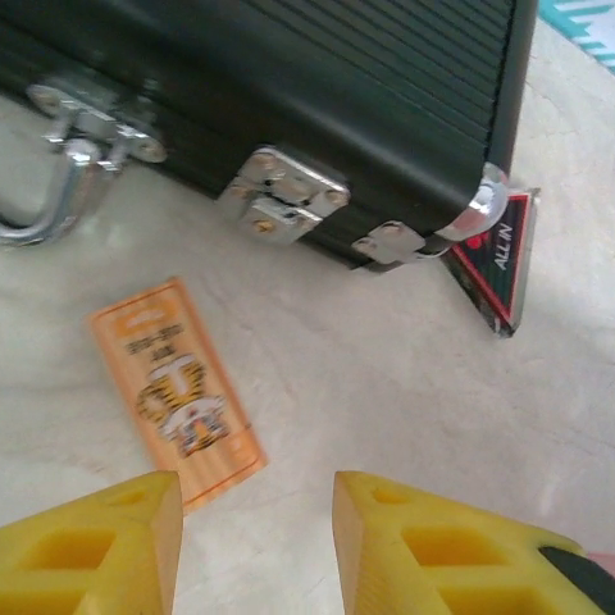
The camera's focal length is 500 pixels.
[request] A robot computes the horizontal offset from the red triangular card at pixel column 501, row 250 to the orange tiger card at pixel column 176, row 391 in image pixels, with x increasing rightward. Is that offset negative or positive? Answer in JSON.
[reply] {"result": "negative"}
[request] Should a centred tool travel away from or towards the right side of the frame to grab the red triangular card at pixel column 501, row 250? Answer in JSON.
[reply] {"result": "towards"}
